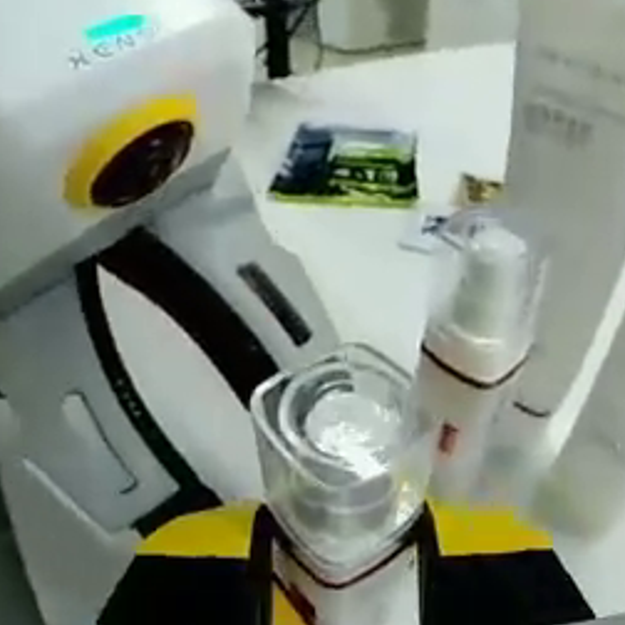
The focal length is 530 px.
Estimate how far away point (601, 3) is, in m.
0.119
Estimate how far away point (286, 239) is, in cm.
35.6
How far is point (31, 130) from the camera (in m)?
0.065
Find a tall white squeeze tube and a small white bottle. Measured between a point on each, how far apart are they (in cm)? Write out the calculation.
Tall white squeeze tube: pixel (606, 50), depth ≈ 12.3 cm
Small white bottle: pixel (484, 321), depth ≈ 13.8 cm
Offset across the image ≈ 8.2 cm
Depth offset = 13.8 − 12.3 = 1.5 cm
Distance = √(offset across the image² + depth offset²) = √(8.2² + 1.5²) = 8.3 cm
